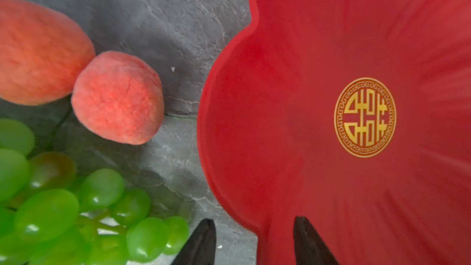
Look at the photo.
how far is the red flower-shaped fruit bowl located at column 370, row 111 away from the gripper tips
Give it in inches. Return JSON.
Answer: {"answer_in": 5.0}
